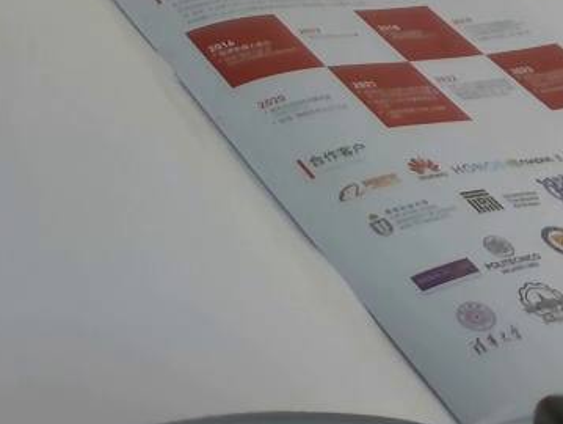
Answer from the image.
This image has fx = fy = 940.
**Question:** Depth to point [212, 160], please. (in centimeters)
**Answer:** I'd estimate 36.3cm.

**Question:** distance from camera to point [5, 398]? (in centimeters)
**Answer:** 24.6cm from the camera.

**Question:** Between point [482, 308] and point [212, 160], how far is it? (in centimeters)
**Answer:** The distance is about 11.5cm.

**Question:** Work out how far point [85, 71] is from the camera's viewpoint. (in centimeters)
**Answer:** 37.1cm.

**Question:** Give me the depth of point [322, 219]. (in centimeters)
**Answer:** I'd say 35.2cm.

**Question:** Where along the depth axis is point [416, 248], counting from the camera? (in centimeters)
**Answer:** Point [416, 248] sits about 34.0cm away.

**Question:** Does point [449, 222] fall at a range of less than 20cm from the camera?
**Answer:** no

